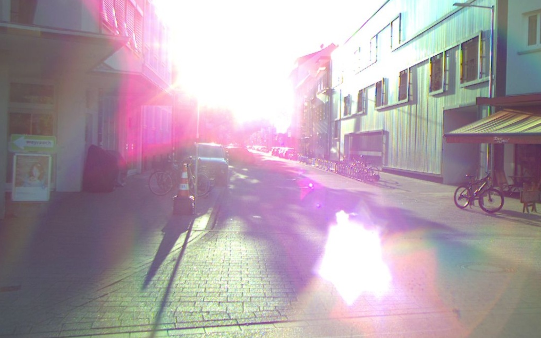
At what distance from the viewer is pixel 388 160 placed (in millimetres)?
35820

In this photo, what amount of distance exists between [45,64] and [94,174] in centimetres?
376

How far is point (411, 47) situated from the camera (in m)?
31.3

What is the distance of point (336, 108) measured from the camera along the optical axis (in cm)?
5532

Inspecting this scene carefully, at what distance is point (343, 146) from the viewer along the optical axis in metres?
51.8

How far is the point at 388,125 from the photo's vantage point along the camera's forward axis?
117 feet

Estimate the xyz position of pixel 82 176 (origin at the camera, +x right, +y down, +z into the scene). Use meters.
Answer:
(-5.26, 0.20, 14.99)

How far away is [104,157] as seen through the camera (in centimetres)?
1504

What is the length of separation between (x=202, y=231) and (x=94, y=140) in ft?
27.0

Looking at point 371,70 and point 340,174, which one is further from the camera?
point 371,70

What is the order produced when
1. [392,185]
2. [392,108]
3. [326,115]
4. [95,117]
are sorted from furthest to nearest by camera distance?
1. [326,115]
2. [392,108]
3. [392,185]
4. [95,117]

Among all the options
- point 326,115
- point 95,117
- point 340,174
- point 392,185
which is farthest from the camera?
point 326,115

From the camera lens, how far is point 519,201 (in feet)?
56.1

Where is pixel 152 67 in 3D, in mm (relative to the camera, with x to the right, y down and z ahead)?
(-5859, -4896, 26376)

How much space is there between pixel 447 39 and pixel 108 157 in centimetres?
1805

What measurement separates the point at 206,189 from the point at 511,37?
13064mm

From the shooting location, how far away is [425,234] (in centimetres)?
1038

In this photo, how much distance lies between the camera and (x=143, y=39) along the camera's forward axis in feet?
83.0

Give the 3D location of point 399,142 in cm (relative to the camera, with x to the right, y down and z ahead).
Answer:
(823, -166, 3340)

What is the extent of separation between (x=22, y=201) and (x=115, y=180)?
5.00 m

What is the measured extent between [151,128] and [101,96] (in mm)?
10214

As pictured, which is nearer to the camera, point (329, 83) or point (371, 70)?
point (371, 70)

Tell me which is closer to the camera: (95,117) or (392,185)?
(95,117)
